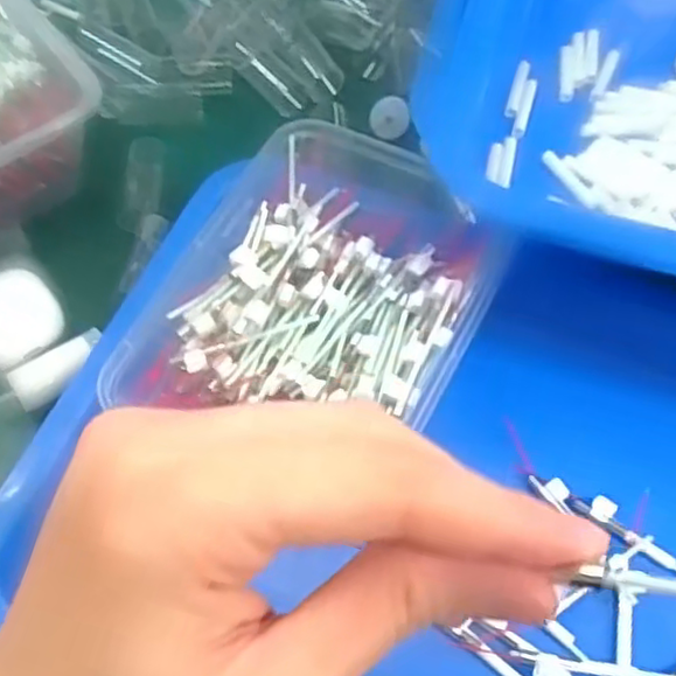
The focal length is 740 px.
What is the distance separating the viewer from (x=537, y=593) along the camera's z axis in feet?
0.429

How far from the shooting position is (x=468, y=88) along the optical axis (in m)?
0.348

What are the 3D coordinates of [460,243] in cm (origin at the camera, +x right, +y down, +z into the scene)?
(5.0, -3.8, 33.9)

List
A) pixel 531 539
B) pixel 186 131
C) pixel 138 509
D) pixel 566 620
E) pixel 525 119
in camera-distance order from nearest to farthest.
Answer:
1. pixel 138 509
2. pixel 531 539
3. pixel 566 620
4. pixel 525 119
5. pixel 186 131

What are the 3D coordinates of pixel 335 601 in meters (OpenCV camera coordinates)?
(0.000, 0.047, 0.126)

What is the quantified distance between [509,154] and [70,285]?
203mm

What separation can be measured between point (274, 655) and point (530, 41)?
0.320 meters

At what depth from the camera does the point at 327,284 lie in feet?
1.051

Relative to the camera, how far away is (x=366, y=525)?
11.6 cm

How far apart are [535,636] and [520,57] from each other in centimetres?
24.6

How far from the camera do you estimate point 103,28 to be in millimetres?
453

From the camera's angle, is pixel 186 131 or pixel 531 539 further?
pixel 186 131

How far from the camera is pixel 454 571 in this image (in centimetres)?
13.0

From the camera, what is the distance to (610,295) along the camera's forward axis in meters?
0.390

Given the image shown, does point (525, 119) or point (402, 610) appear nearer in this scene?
point (402, 610)

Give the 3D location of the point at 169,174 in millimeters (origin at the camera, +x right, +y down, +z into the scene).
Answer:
(-91, -86, 404)

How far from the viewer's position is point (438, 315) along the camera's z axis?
12.32 inches

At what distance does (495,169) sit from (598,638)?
192 millimetres

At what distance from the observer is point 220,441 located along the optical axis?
0.119 m

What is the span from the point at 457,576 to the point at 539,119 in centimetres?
25.5

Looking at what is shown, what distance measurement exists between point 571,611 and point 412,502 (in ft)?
0.739

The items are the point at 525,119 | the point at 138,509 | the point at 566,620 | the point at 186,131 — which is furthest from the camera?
the point at 186,131

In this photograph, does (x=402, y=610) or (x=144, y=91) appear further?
(x=144, y=91)
